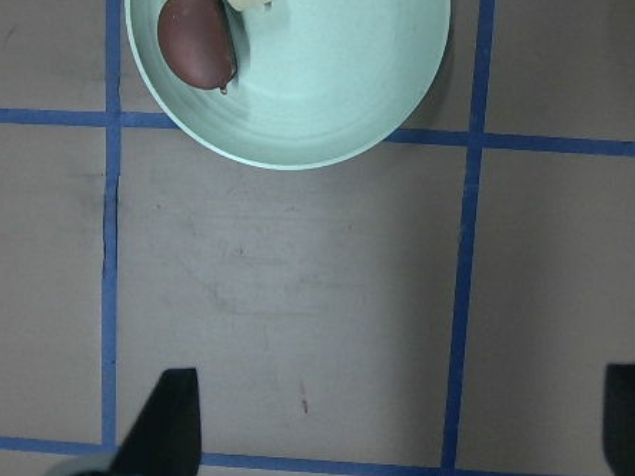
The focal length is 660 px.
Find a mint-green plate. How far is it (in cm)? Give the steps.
Location: (336, 63)
Opposite edges: (126, 4), (449, 4)
Apparent size = 449 - 126 = 323 px
True size ≈ 20.0 cm
Distance = focal length * true size / apparent size = 660 * 20.0 / 323 = 40.9 cm
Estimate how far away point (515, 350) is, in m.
0.456
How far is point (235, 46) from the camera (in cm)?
43.3
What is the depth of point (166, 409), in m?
0.126
